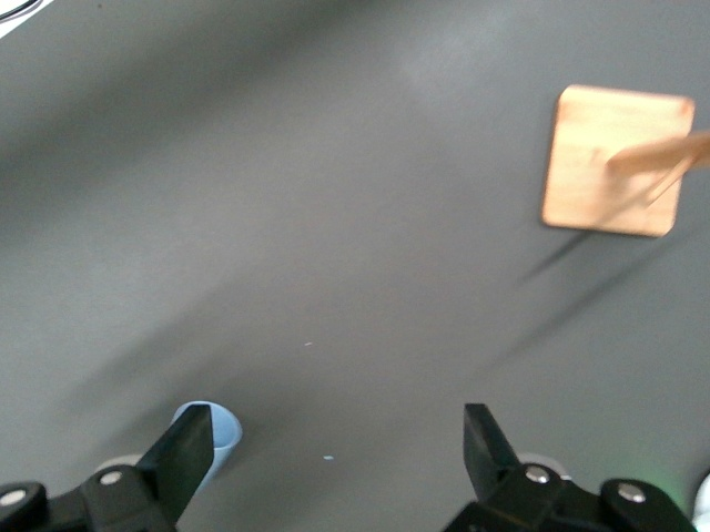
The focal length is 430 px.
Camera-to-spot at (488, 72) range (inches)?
19.7 inches

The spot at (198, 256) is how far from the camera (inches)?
20.7 inches

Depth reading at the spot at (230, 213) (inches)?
20.4 inches

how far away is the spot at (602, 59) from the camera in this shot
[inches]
19.6 inches

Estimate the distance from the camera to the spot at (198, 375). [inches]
21.4 inches

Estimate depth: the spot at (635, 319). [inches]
21.2 inches

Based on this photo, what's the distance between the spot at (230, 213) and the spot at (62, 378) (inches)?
12.0 inches

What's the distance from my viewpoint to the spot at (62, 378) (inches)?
21.4 inches

